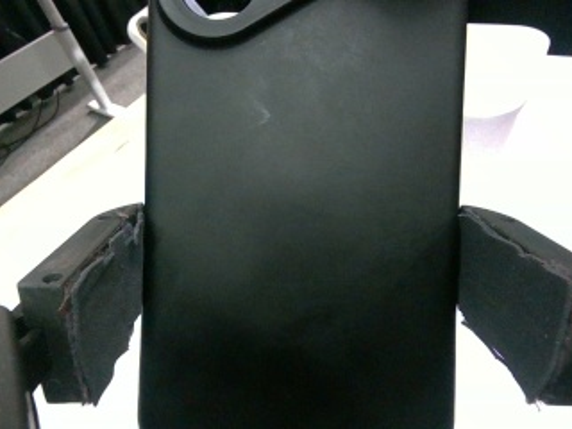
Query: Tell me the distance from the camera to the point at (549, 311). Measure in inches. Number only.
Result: 2.6
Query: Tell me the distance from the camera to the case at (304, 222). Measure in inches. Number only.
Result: 3.5
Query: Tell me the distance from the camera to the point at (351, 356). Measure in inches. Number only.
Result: 3.4
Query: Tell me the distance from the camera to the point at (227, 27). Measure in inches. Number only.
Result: 3.5
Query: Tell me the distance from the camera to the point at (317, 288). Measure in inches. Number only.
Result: 3.5
